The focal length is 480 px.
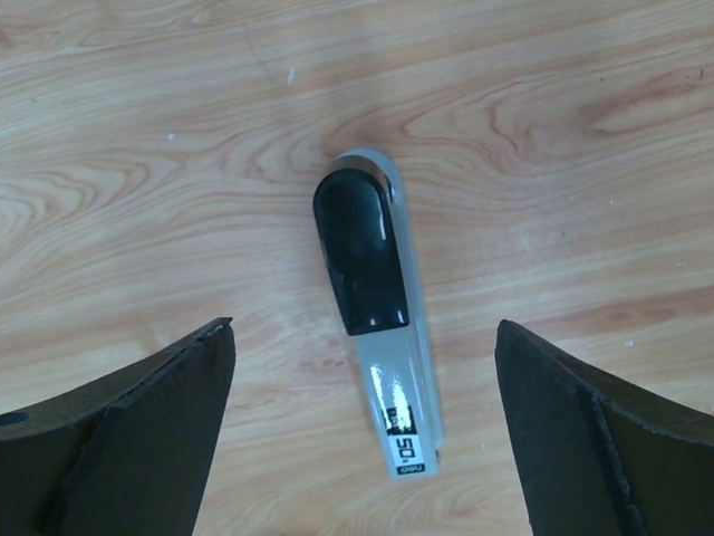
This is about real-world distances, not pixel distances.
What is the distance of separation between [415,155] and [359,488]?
0.178 m

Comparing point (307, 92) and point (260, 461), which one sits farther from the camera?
point (260, 461)

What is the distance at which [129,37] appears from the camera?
8.87 inches

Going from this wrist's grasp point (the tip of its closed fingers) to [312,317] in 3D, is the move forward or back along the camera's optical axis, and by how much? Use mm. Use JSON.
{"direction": "forward", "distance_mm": 95}

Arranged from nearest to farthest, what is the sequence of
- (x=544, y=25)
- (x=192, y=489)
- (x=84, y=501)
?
(x=84, y=501), (x=192, y=489), (x=544, y=25)

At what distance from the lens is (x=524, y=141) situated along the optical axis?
0.218 m

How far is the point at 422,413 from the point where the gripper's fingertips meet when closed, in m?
0.077

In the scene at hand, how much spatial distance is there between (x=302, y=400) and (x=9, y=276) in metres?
0.167

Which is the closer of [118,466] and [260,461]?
[118,466]

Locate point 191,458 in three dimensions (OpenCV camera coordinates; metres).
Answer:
(-0.039, 0.045, 0.113)

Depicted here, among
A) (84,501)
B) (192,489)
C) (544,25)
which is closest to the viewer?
(84,501)

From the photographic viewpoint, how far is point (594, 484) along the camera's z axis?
84 millimetres

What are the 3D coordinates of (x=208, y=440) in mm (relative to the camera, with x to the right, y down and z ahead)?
(-39, 45, 125)

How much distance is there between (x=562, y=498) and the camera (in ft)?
0.321

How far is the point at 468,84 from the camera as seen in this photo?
0.216 metres

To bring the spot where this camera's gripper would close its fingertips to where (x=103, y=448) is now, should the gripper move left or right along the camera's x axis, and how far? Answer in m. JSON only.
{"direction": "left", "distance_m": 0.042}

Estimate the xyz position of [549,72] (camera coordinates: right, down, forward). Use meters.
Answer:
(0.086, -0.087, 0.212)

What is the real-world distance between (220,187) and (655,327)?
0.728ft

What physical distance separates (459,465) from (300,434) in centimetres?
8.6

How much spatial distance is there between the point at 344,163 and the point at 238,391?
5.57 inches

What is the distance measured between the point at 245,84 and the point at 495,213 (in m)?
0.131

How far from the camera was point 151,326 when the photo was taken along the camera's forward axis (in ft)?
0.830

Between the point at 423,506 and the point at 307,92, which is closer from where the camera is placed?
the point at 307,92

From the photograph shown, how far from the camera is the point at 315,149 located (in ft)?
0.747

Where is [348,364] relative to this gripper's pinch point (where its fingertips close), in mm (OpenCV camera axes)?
(-6, 31, 98)

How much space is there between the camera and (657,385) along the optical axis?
0.235 meters

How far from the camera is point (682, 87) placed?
0.682 ft
